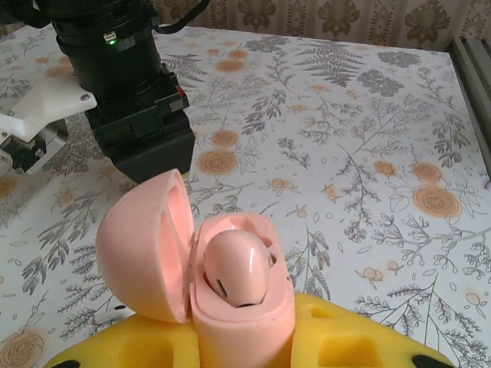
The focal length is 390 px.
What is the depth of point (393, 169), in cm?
37.4
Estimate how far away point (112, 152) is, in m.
0.26
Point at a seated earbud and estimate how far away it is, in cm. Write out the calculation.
Pixel: (238, 267)
Edges: (230, 303), (242, 230)
Size in pixels = √((242 - 230)² + (303 - 230)²) = 74 px
Actual size ≈ 1.4 cm
Depth = focal length · actual size / size in pixels = 390 · 1.4 / 74 = 7.4 cm
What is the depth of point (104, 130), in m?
0.24
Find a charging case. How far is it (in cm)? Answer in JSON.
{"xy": [239, 332], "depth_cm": 6.6}
